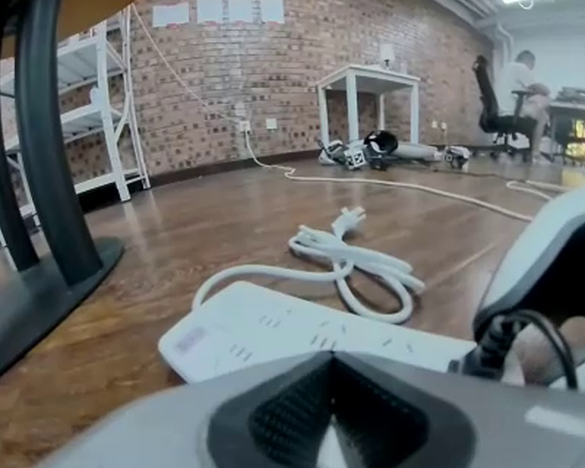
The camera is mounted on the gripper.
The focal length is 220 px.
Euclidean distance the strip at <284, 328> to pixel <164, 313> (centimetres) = 14.5
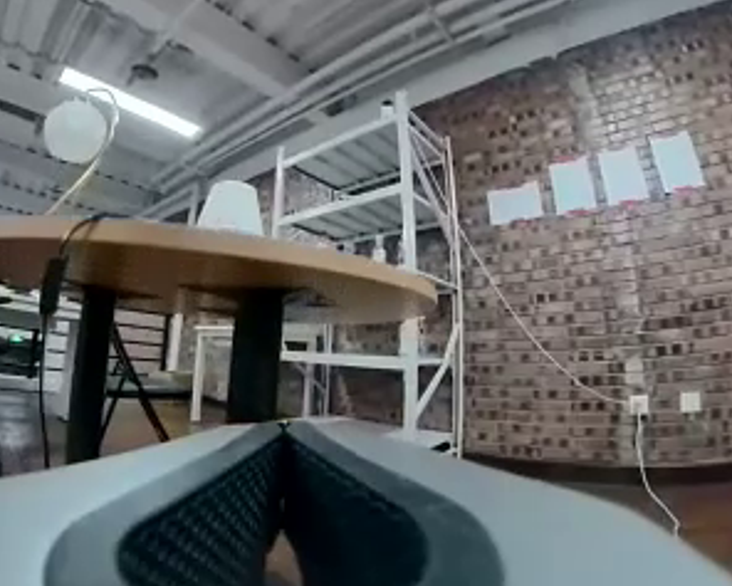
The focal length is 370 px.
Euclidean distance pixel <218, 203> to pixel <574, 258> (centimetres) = 162.3
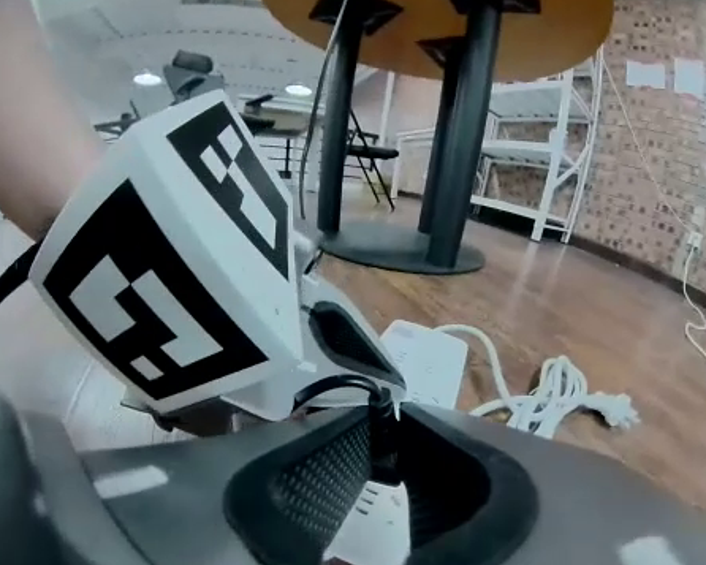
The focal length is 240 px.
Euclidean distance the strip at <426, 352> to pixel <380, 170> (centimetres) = 370.7
